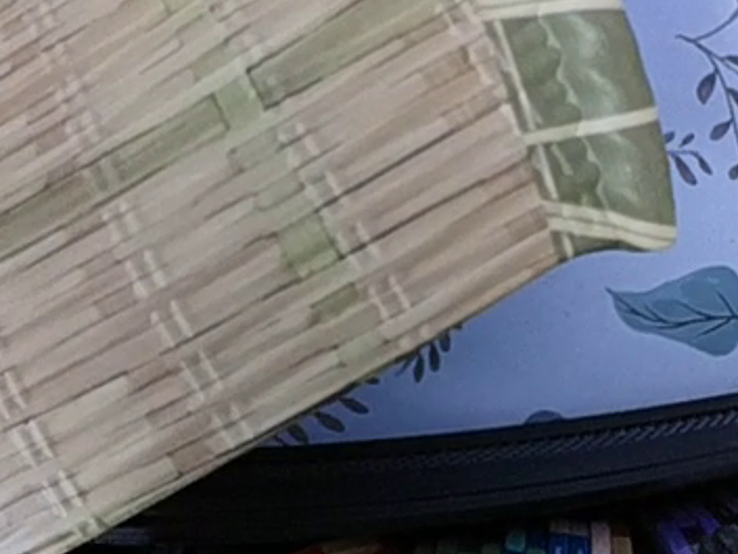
[INFO] measured depth of the surface at (398,216): 8.8 centimeters
[INFO] measured depth of the surface at (693,19): 12.5 centimeters
[INFO] measured depth of the surface at (164,429): 9.0 centimeters
[INFO] measured depth of the surface at (542,494): 9.9 centimeters
[INFO] measured depth of the surface at (195,126): 9.3 centimeters
